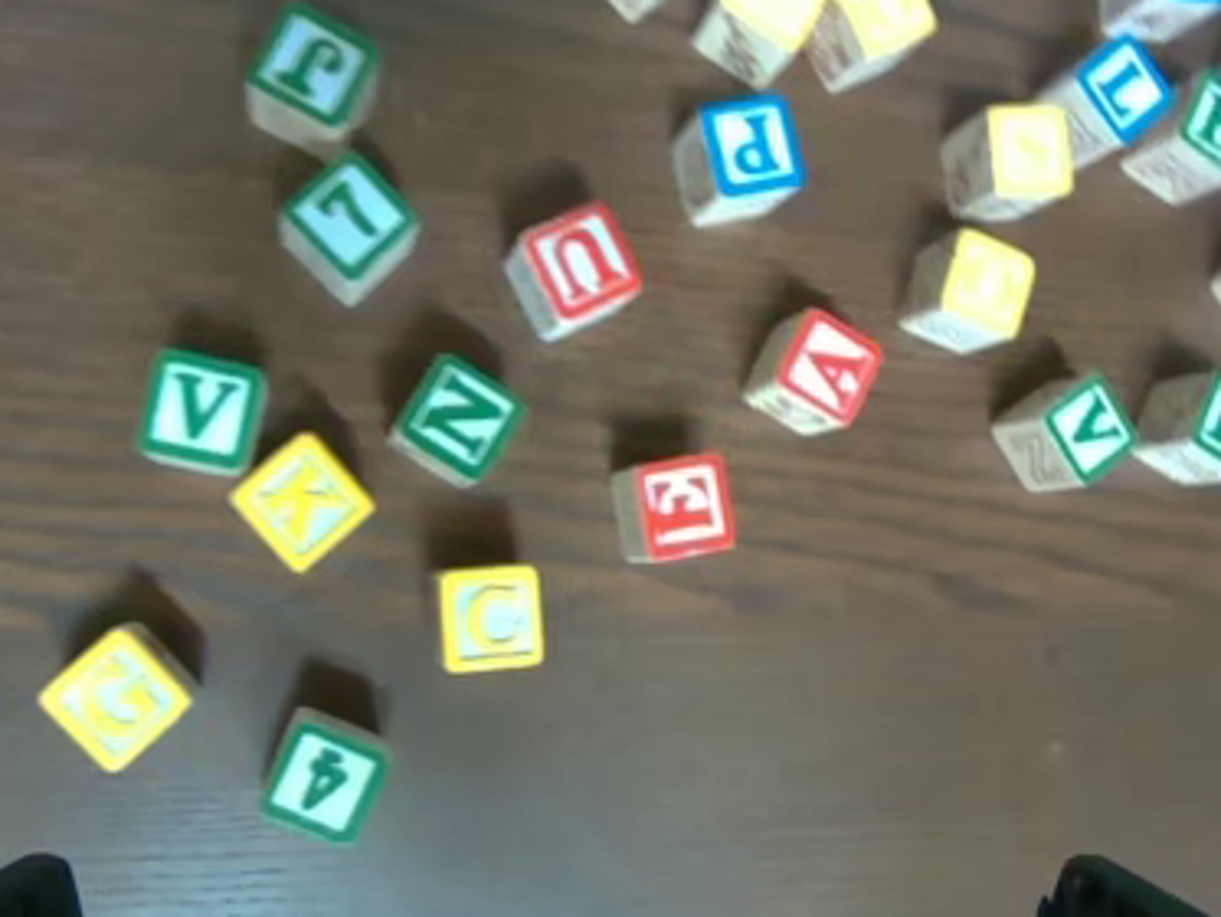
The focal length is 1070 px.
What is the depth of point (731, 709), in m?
0.367
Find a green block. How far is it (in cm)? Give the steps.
Position in the image: (456, 427)
Opposite edges: (416, 394), (503, 452)
Span in the image = sqrt((503 - 416)**2 + (452 - 394)**2) = 105 px
Physical span ~ 3.1 cm
Depth = focal length * physical span / span in the image = 1070 * 3.1 / 105 = 31.6 cm
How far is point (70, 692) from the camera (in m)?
0.294
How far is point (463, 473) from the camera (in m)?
0.318
